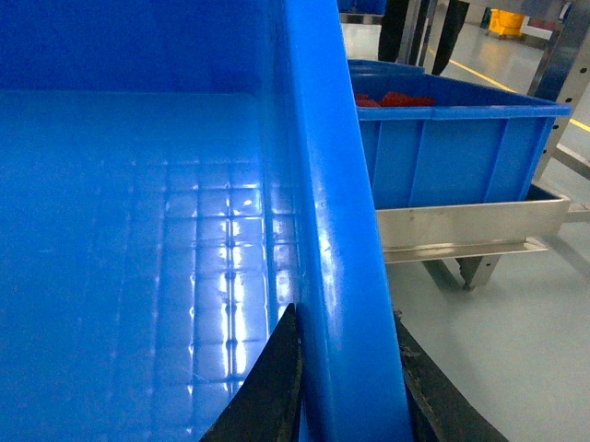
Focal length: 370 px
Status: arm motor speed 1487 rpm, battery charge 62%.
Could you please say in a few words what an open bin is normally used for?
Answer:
Holding and carrying items
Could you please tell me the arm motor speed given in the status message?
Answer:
1487 rpm
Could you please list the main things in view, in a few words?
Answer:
Blue bins, red items, metal framework, grey floor
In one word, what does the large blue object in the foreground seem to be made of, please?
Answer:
Plastic
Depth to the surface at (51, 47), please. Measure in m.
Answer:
0.236
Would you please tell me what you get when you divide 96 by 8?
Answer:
Dividing 96 by 8 gives 12.
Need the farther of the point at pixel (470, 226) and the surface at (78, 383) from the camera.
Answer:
point at pixel (470, 226)
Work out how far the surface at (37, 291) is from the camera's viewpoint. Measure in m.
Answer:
0.217
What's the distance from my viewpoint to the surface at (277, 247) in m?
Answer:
0.202
